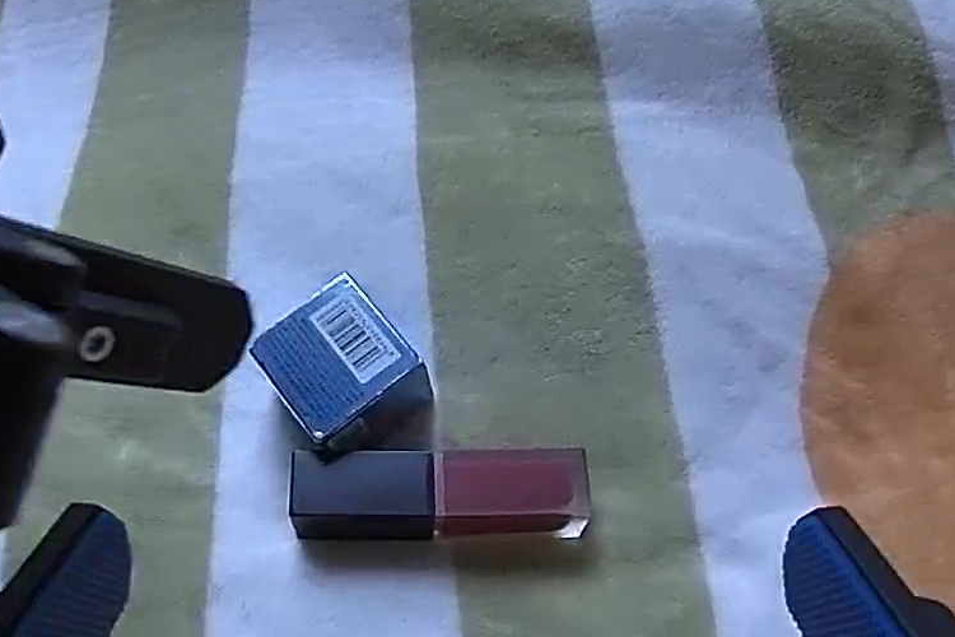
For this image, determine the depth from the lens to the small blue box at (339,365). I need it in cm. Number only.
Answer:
21.5
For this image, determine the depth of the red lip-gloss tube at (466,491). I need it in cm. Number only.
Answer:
20.8
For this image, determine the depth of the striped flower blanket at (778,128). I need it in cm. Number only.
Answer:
27.4
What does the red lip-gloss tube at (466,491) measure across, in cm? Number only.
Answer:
2.4
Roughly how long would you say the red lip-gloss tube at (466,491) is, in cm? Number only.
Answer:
8.2
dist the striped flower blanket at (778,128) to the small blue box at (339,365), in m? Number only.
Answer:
0.186
